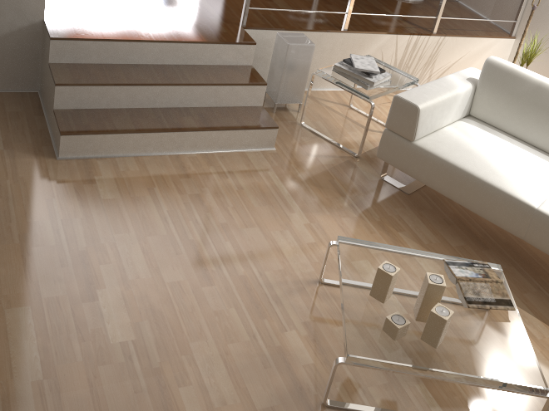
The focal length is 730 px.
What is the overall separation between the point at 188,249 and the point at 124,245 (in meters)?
0.28

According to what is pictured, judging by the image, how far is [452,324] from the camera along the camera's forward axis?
112 inches

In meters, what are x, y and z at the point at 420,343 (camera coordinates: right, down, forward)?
(0.53, 0.49, 2.73)

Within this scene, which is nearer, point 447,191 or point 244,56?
point 447,191

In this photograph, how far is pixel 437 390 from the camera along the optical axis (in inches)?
115

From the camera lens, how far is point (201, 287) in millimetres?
3127

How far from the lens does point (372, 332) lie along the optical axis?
273cm

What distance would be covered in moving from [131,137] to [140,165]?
156mm

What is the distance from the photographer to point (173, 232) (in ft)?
11.1

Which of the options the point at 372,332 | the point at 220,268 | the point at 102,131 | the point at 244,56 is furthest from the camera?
the point at 244,56

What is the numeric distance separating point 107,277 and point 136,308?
8.2 inches

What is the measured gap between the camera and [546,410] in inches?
107

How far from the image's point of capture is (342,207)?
385cm

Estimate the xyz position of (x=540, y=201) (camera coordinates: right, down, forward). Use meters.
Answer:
(1.27, -0.02, 3.50)

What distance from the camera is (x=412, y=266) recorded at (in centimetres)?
311

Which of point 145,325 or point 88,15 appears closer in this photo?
point 145,325

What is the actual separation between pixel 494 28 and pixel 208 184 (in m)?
3.01

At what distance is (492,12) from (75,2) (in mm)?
3281

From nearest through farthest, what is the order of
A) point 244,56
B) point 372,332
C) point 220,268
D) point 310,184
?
point 372,332, point 220,268, point 310,184, point 244,56

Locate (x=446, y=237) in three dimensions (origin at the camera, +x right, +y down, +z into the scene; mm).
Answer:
(886, 158, 3803)

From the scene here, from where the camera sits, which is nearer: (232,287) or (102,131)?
(232,287)

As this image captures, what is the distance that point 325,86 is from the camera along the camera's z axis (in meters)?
5.04

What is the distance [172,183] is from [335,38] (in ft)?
5.82
